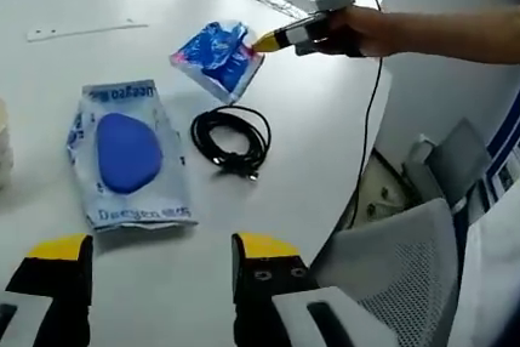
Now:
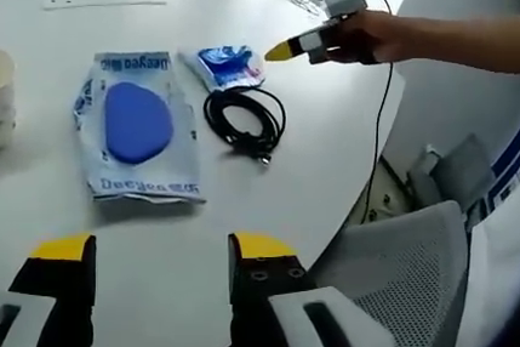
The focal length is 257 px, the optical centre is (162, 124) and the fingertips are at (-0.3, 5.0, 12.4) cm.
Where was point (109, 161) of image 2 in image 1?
[104, 193]
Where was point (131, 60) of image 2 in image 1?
[118, 90]
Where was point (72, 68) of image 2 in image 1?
[61, 101]
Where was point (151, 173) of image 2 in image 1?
[144, 200]
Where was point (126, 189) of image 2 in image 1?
[122, 219]
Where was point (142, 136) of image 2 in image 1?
[133, 165]
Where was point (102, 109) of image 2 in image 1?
[94, 142]
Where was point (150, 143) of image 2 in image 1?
[142, 172]
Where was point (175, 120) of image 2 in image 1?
[163, 147]
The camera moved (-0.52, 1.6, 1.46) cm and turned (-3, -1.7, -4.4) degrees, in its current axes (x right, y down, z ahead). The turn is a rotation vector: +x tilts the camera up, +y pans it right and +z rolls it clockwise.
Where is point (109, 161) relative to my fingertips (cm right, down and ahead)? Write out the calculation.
Match in image 1: (104, 193)
Lens distortion: too large to triangulate
Estimated depth ≈ 22.8 cm
Right of the camera ≈ -4.8 cm
Down from the camera ≈ 3.4 cm
From the fingertips = (right, down, depth) - fingertips = (-4.8, 3.4, 22.8) - (-0.3, 5.0, 12.4) = (-4.5, -1.6, 10.4) cm
Would the fingertips close on that exact spot? no
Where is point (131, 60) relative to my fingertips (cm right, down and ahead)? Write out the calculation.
Match in image 1: (118, 90)
Lens distortion: too large to triangulate
Estimated depth ≈ 32.3 cm
Right of the camera ≈ -4.0 cm
Down from the camera ≈ -8.4 cm
From the fingertips = (right, down, depth) - fingertips = (-4.0, -8.4, 32.3) - (-0.3, 5.0, 12.4) = (-3.7, -13.4, 19.9) cm
Would the fingertips close on that exact spot? no
